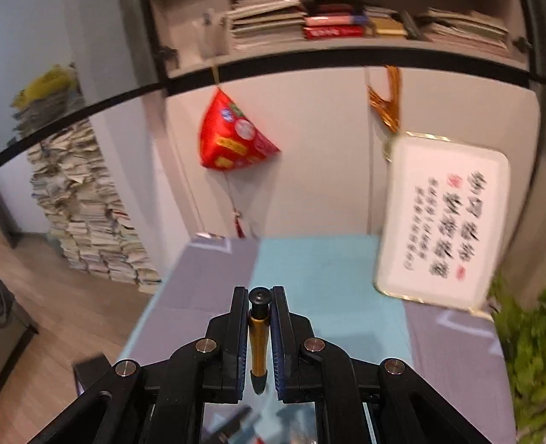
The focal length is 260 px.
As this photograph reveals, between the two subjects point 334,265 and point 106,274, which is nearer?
point 334,265

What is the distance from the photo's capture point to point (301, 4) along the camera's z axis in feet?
1.59

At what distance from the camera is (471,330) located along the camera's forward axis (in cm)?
28.1

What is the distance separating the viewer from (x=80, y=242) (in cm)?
118.0

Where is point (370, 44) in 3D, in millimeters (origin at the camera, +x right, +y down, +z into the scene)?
(224, -396, 461)

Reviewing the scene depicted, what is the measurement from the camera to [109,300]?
1140 mm

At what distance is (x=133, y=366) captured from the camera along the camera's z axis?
59 mm

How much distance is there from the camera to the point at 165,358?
33.3 centimetres

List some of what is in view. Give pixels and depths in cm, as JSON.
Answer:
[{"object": "yellow-and-black pen", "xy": [259, 340], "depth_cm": 11.9}]

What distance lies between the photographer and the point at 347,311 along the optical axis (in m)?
0.37

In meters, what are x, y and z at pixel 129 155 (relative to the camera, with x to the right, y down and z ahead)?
(-0.413, -0.195, 0.662)

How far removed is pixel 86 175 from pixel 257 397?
1.05 m

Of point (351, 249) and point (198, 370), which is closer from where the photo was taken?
point (198, 370)

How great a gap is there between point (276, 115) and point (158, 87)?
319mm

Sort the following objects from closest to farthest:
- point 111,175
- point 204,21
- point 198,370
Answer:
point 198,370
point 204,21
point 111,175

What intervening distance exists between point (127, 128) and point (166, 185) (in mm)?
203

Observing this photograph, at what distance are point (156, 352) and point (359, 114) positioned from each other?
0.62 metres

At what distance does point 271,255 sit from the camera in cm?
50.1
